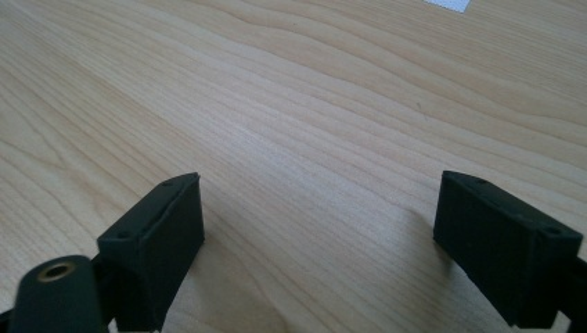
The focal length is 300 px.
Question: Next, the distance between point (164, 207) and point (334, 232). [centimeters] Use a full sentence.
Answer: distance from point (164, 207) to point (334, 232) is roughly 5.6 centimeters

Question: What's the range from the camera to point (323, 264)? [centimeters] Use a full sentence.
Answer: The z-distance from the camera to point (323, 264) is 9.7 centimeters.

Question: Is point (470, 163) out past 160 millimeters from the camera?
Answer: no

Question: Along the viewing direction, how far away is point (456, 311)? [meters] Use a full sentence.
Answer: Relative to the camera, point (456, 311) sits at a depth of 0.090 meters.

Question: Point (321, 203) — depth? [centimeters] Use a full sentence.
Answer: Point (321, 203) sits 10.7 centimeters from the camera.

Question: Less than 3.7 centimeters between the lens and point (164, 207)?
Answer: no

